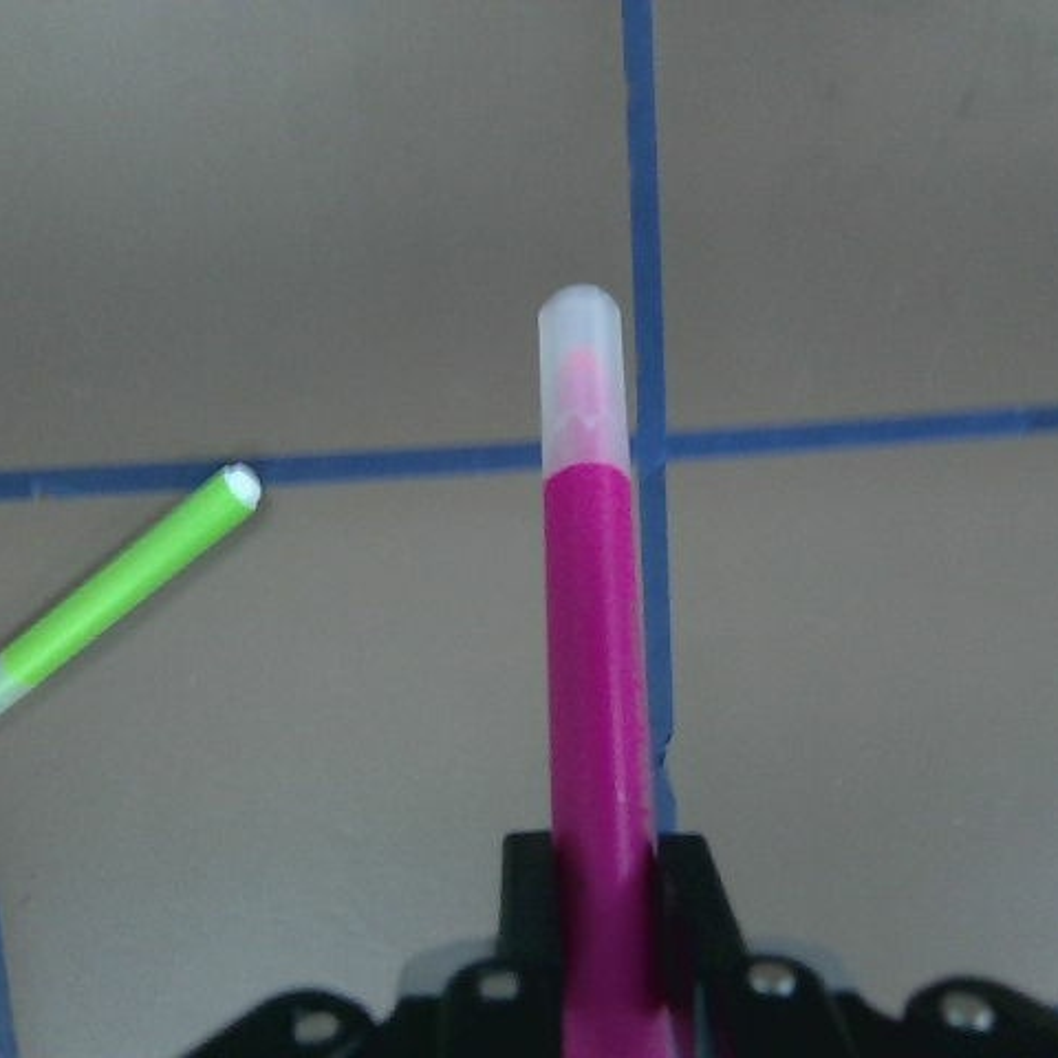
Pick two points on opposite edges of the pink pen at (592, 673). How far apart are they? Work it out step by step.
Real size: about 1.4 cm
Edge pixels: (550, 675), (643, 671)
Size in pixels = sqrt((643 - 550)^2 + (675 - 671)^2) = 93 px
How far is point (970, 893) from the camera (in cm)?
39.3
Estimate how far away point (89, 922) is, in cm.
35.7
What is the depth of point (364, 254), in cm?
33.6
